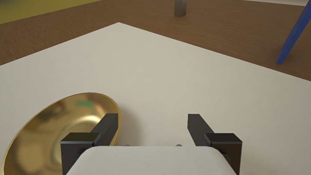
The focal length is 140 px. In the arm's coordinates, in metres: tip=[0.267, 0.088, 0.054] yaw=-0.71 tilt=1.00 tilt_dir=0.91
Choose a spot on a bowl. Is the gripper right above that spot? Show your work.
Bowl: pixel (51, 128)
Going straight down, the gripper lands at: (156, 148)
Offset right in the image ≈ -0.170 m
Offset up in the image ≈ 0.031 m
Image right, in the arm's axes = (cos(yaw), sin(yaw)) = (cos(-0.71), sin(-0.71)) = (0.758, -0.652)
Image up, in the arm's axes = (-sin(yaw), cos(yaw)) = (0.652, 0.758)
Move = offset right × image right + offset up × image up = -0.170 × (0.758, -0.652) + 0.031 × (0.652, 0.758) = (-0.109, 0.134) m
Goal = tip + move = (0.267, 0.088) + (-0.109, 0.134) = (0.158, 0.222) m
Distance to move = √((-0.109)² + 0.134²) = 0.173 m
Lined up (within 0.02 m)? 0.173 ≥ 0.02, so no
